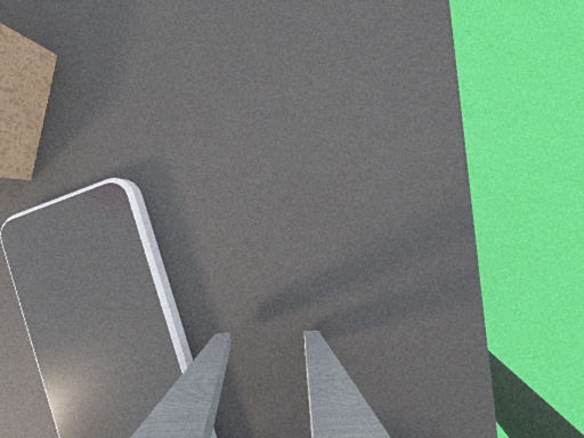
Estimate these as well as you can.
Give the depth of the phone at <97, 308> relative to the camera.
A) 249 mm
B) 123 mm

B

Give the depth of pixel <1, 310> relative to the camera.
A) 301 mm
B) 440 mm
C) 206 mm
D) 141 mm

D

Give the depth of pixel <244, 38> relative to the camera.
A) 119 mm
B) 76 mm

A

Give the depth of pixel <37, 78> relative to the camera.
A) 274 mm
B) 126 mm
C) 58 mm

B

